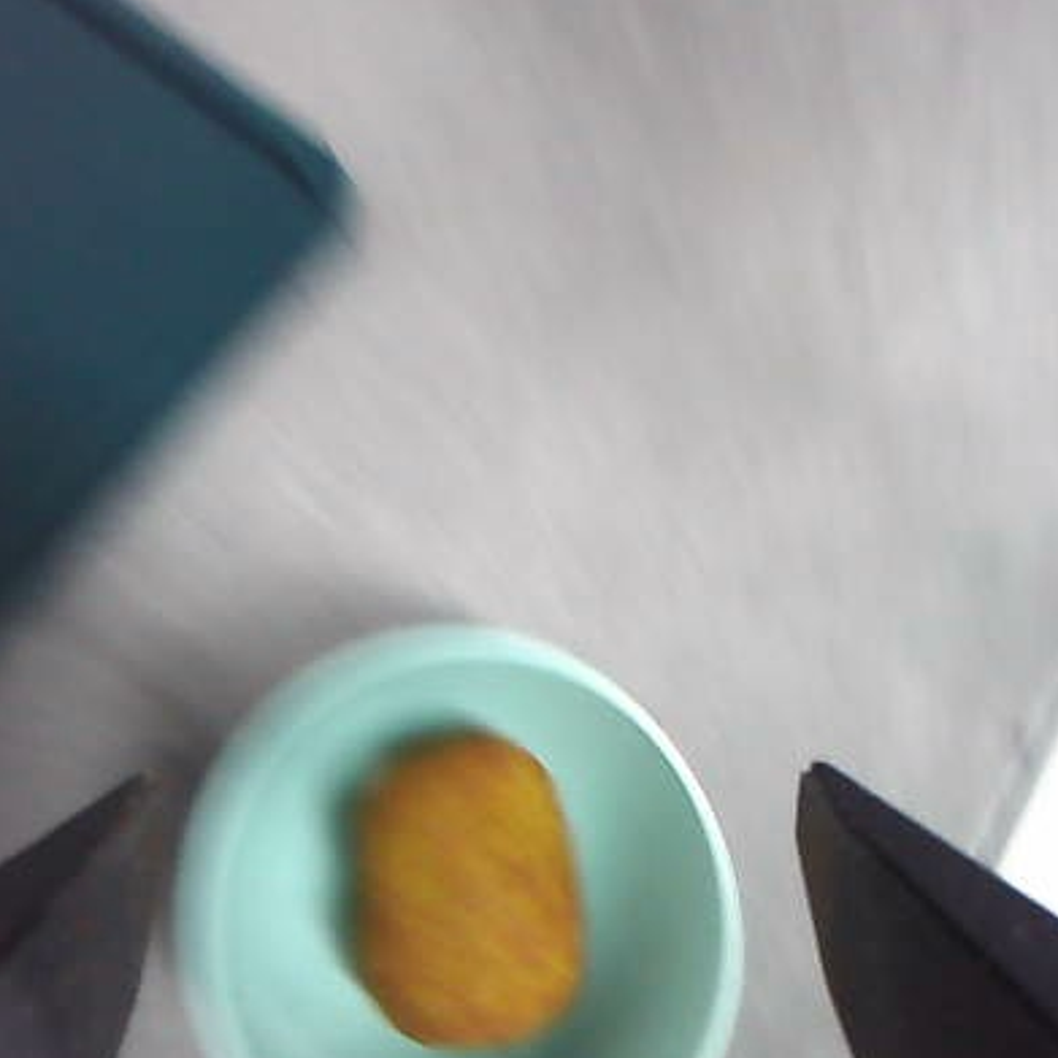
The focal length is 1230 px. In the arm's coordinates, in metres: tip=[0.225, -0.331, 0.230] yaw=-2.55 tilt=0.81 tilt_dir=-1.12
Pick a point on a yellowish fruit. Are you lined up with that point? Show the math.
Yellowish fruit: at (466, 888)
Where the gripper would land if it went straight down: (381, 967)
Error right in the picture ~ 0.019 m
Error up in the picture ~ 0.016 m
Picture right, in the arm's axes = (cos(yaw), sin(yaw)) = (cos(-2.55), sin(-2.55)) = (-0.830, -0.558)
Picture up, in the arm's axes = (-sin(yaw), cos(yaw)) = (0.558, -0.830)
Move = error right * picture right + error up * picture up = 0.019 * (-0.830, -0.558) + 0.016 * (0.558, -0.830) = (-0.007, -0.024) m
Target = tip + move = (0.225, -0.331) + (-0.007, -0.024) = (0.218, -0.355) m
Distance to move = sqrt((-0.007)**2 + (-0.024)**2) = 0.025 m
Lined up (within 0.02 m)? 0.025 >= 0.02, so no
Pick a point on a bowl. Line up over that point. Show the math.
Bowl: at (247, 915)
Where the gripper would land if it went straight down: (381, 967)
Error right in the picture ~ -0.031 m
Error up in the picture ~ 0.013 m
Picture right, in the arm's axes = (cos(yaw), sin(yaw)) = (cos(-2.55), sin(-2.55)) = (-0.830, -0.558)
Picture up, in the arm's axes = (-sin(yaw), cos(yaw)) = (0.558, -0.830)
Move = error right * picture right + error up * picture up = -0.031 * (-0.830, -0.558) + 0.013 * (0.558, -0.830) = (0.033, 0.007) m
Target = tip + move = (0.225, -0.331) + (0.033, 0.007) = (0.258, -0.324) m
Distance to move = sqrt(0.033**2 + 0.007**2) = 0.034 m
Lined up already (within 0.02 m)? 0.034 >= 0.02, so no
